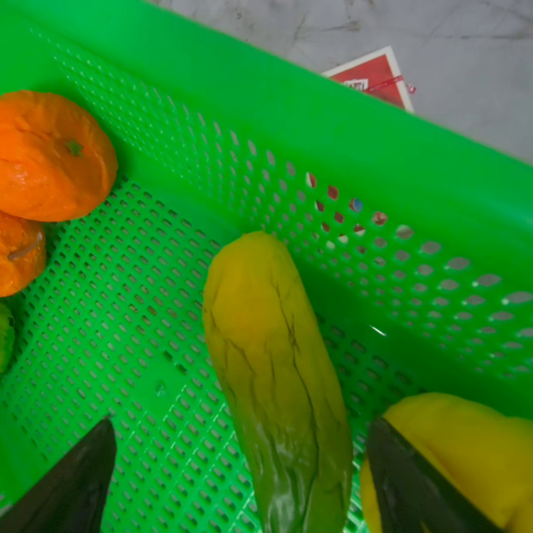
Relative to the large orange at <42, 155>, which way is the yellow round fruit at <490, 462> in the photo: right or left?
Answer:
Right.
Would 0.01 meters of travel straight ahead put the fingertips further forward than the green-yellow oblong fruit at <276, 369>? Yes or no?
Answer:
No.
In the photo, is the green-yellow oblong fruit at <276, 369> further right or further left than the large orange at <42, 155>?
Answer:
Right.
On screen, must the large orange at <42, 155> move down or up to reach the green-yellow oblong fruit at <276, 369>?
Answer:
Down.
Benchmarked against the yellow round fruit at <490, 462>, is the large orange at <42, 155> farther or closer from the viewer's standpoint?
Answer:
Farther.
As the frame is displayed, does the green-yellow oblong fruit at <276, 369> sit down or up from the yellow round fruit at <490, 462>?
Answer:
Up.
